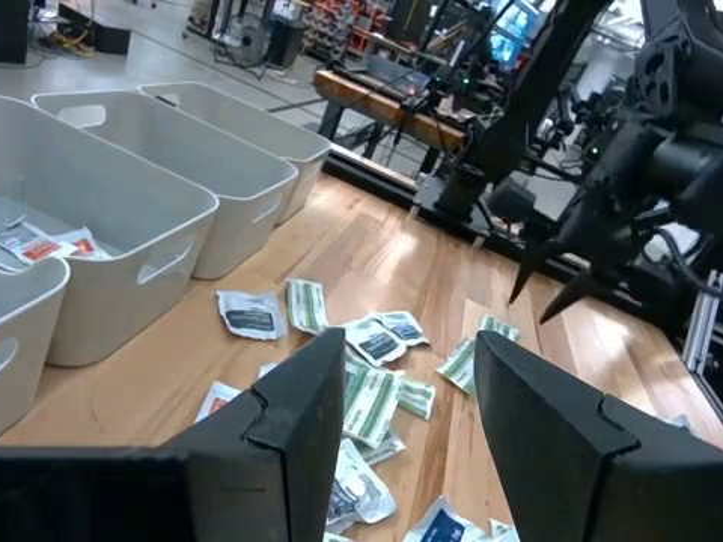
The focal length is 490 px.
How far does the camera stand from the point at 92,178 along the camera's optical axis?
0.370 meters

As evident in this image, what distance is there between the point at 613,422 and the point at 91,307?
259 millimetres

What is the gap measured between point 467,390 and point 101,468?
0.393 m

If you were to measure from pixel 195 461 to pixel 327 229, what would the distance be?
0.552 m

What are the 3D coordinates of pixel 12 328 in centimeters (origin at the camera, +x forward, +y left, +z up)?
(19.7, 14.1, -2.3)

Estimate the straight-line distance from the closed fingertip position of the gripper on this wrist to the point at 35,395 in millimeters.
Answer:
234

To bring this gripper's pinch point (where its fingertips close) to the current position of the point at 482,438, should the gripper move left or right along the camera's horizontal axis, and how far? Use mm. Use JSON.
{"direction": "right", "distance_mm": 79}

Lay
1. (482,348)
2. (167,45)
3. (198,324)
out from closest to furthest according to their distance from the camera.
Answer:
1. (482,348)
2. (198,324)
3. (167,45)

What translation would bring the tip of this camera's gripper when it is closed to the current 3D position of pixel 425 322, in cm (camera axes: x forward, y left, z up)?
(36.8, -5.1, -3.1)

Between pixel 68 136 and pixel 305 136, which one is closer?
pixel 68 136

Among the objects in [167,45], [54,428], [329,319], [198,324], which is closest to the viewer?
[54,428]

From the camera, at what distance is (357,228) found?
2.032ft

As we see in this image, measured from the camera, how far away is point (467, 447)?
345mm

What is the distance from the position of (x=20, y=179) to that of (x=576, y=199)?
473 millimetres

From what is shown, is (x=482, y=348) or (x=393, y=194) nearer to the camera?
(x=482, y=348)

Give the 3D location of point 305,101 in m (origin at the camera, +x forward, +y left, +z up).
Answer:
(3.637, 0.418, 1.258)

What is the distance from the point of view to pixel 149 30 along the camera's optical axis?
413.4 cm

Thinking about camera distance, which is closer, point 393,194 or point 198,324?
point 198,324

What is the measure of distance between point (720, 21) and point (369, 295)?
0.419m

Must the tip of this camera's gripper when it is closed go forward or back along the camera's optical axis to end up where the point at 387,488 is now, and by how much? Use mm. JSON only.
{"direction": "forward", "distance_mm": 179}

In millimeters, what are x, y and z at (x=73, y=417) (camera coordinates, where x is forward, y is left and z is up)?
(250, 148, -76)

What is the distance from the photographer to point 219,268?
397mm

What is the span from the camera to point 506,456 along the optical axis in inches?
3.39

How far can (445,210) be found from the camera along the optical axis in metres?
0.747

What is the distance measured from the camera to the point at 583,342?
58.2 centimetres

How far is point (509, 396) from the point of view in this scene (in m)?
0.085

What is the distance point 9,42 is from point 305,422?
349.5 cm
